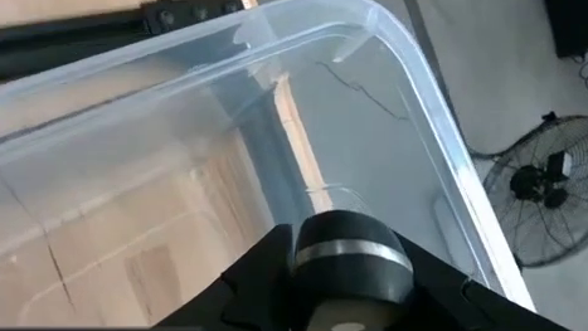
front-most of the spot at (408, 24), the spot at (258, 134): The spot at (258, 134)
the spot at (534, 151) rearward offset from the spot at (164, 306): 114 cm
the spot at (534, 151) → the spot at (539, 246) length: 34 cm
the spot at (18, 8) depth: 20 cm
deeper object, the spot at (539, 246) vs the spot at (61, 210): The spot at (539, 246)
